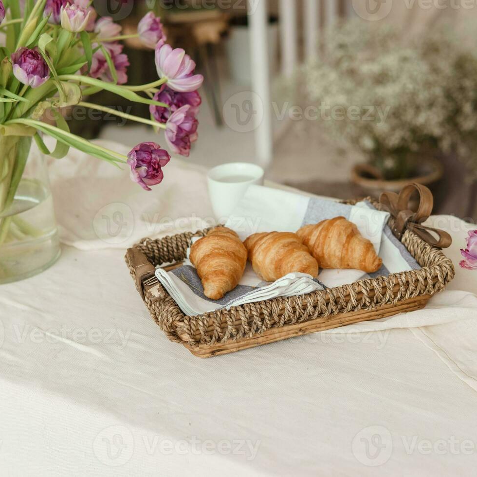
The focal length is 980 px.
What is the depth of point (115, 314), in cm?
121.8
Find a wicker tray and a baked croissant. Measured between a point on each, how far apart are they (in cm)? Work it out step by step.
Wicker tray: at (297, 307), depth: about 110.0 cm
Baked croissant: at (339, 245), depth: about 118.9 cm
Gap across the image: about 8.7 cm
Depth gap = 118.9 - 110.0 = 8.9 cm
Distance = sqrt(gap across the image^2 + depth gap^2) = sqrt(8.7^2 + 8.9^2) = 12.4 cm
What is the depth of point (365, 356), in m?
1.133
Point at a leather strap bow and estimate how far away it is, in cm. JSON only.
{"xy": [414, 215], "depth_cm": 124.6}
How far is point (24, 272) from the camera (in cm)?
129.9
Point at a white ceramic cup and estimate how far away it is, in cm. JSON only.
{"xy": [231, 185], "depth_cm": 133.1}
